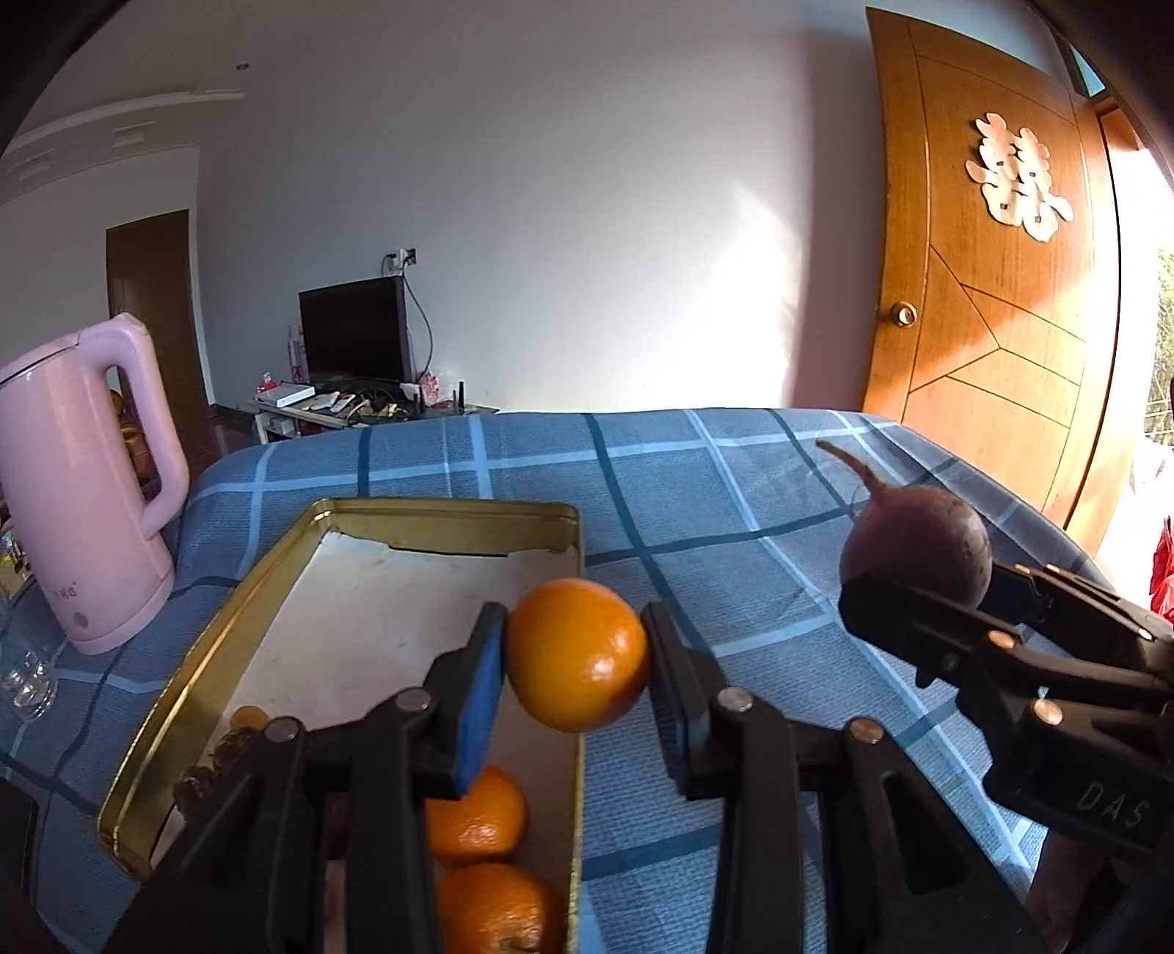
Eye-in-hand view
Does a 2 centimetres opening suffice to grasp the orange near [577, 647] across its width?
nope
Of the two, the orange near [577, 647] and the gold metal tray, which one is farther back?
gold metal tray
